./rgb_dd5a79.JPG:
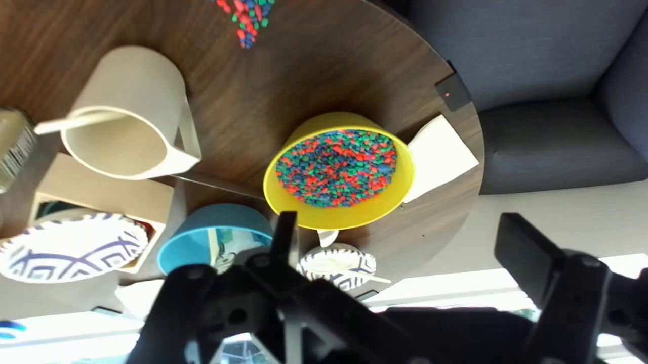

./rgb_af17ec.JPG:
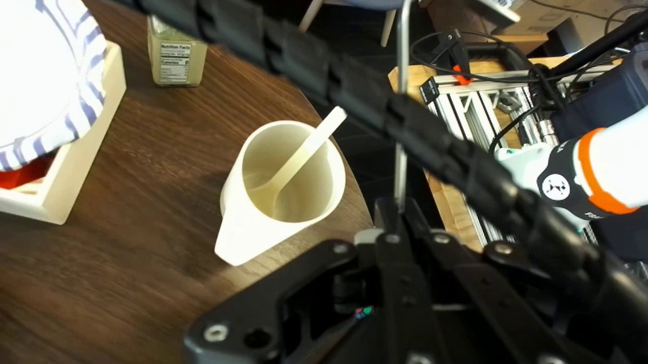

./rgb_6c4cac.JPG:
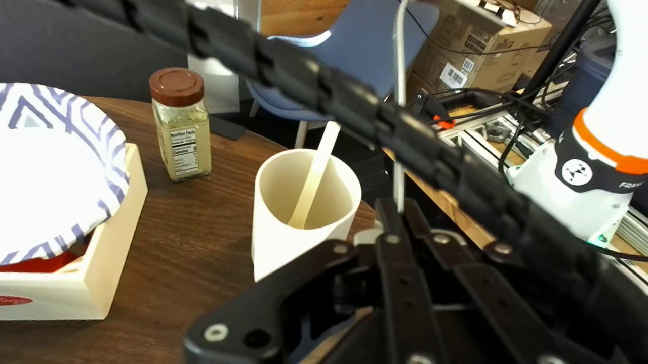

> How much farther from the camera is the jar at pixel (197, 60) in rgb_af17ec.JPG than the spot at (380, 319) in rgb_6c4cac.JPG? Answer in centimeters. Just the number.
23.4
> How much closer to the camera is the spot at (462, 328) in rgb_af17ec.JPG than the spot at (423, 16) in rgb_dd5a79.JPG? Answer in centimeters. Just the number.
90.9
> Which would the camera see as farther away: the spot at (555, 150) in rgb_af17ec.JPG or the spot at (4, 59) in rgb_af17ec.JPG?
spot at (555, 150) in rgb_af17ec.JPG
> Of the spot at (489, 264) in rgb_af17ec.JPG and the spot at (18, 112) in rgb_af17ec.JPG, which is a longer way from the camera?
spot at (18, 112) in rgb_af17ec.JPG
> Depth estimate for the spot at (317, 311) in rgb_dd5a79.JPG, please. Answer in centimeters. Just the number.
8.5
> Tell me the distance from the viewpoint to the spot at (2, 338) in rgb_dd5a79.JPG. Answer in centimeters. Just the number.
85.2
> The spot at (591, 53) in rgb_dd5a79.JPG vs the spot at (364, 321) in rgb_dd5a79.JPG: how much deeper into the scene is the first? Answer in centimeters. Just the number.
103.4
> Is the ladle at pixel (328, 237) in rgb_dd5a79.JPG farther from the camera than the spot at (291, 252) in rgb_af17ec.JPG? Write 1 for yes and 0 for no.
1
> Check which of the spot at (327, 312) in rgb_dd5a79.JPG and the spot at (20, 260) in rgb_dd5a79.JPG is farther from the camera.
spot at (20, 260) in rgb_dd5a79.JPG
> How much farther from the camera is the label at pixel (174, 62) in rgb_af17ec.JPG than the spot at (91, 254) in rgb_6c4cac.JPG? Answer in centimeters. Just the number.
6.7
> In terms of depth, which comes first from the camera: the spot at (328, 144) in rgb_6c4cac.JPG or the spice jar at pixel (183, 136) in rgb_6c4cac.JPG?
spot at (328, 144) in rgb_6c4cac.JPG
